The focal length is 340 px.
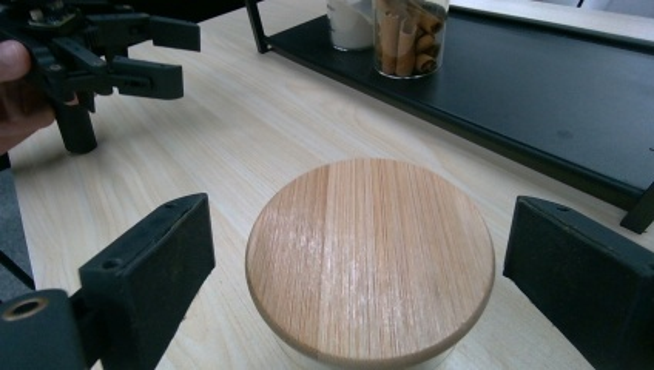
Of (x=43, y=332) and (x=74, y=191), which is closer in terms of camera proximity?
(x=43, y=332)

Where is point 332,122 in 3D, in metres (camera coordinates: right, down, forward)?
(0.005, -0.054, 0.290)

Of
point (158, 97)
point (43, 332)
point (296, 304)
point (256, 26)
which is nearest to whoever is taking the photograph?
point (43, 332)

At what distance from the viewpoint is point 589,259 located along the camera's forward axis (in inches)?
2.76

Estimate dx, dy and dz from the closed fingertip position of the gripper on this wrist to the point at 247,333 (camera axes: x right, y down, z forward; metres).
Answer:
(-0.048, 0.067, 0.054)

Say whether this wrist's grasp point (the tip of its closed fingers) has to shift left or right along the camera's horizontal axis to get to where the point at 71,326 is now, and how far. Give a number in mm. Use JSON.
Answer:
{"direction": "left", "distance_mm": 48}

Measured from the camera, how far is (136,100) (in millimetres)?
371

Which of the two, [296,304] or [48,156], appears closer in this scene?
[296,304]

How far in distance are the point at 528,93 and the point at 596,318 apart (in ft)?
0.815

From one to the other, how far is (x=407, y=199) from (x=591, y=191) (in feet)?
0.530

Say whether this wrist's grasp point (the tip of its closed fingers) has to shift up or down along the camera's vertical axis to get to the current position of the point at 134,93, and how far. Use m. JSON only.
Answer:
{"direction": "up", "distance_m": 0.068}

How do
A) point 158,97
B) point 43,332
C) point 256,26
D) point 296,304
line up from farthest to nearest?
1. point 256,26
2. point 158,97
3. point 296,304
4. point 43,332

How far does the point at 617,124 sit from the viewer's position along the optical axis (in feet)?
0.751

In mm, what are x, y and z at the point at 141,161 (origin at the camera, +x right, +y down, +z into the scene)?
(-158, -21, 284)

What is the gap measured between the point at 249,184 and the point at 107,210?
10.6 centimetres

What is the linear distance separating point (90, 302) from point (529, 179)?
230mm

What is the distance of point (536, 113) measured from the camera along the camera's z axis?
0.248 meters

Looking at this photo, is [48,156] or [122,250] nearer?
[122,250]

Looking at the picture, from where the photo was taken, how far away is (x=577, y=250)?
0.073m

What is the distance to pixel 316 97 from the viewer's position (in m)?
0.323

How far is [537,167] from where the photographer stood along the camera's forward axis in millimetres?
214

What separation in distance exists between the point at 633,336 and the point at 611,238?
0.063ft

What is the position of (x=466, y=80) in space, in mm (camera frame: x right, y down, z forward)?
(122, -91, 292)

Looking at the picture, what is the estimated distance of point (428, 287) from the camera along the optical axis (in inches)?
3.20

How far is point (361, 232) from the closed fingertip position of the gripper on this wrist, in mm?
19

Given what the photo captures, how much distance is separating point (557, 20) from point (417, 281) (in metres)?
0.450

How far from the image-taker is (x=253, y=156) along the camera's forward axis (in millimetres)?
271
